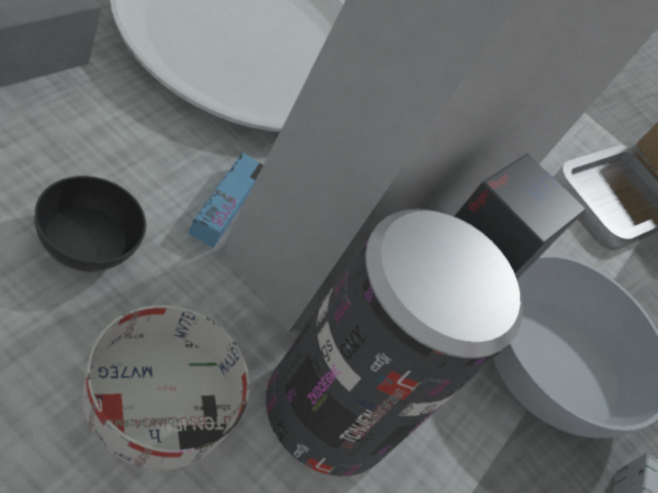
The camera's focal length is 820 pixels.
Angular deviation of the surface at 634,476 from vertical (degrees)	0
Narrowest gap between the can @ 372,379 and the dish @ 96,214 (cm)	8.5
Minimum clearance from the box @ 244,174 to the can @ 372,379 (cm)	7.0
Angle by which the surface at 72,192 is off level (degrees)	69
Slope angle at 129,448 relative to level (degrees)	86
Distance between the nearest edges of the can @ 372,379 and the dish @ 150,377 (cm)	1.3
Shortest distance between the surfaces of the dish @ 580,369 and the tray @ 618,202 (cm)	6.9
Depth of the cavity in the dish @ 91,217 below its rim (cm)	1.6
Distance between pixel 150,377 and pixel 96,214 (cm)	9.0
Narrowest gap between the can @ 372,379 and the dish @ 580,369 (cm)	6.3
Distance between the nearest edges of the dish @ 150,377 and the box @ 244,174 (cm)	5.7
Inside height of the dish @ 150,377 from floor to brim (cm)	2.0
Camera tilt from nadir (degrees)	44
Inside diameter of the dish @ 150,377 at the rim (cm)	6.7
